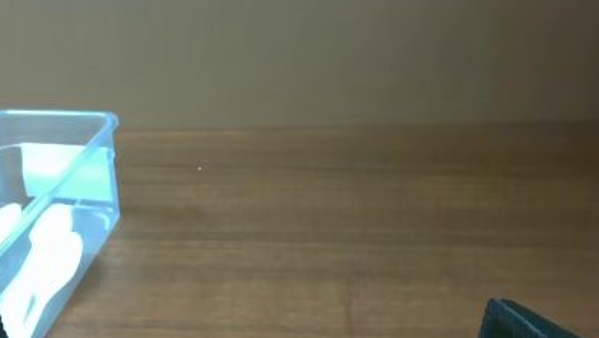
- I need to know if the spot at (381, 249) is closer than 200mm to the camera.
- No
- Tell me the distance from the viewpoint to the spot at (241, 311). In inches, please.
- 13.8in or so.
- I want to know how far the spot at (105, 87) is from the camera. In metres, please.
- Approximately 0.584m.
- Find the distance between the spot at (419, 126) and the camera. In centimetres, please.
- Its depth is about 64.7cm.
